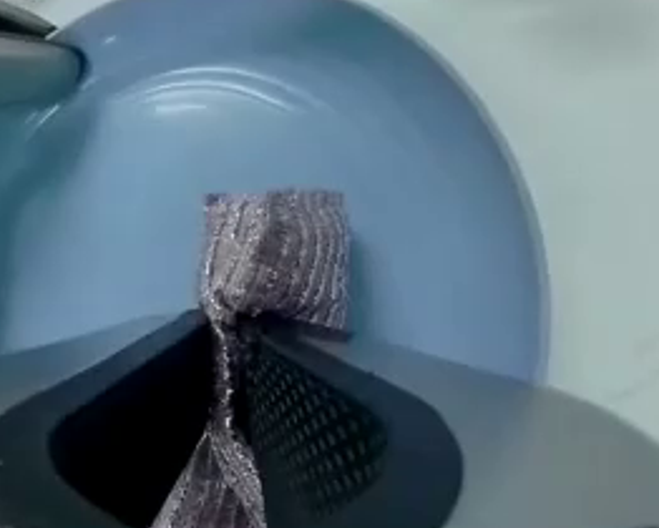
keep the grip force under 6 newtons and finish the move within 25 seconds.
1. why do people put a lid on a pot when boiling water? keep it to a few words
to trap heat and boil faster
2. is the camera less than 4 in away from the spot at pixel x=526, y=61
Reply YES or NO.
NO
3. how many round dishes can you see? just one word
one
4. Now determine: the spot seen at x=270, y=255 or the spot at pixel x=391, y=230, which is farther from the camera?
The spot at pixel x=391, y=230, it's more distant.
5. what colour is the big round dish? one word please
blue
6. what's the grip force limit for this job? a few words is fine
under 6 newtons
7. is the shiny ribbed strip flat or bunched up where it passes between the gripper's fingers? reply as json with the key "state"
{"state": "bunched up"}
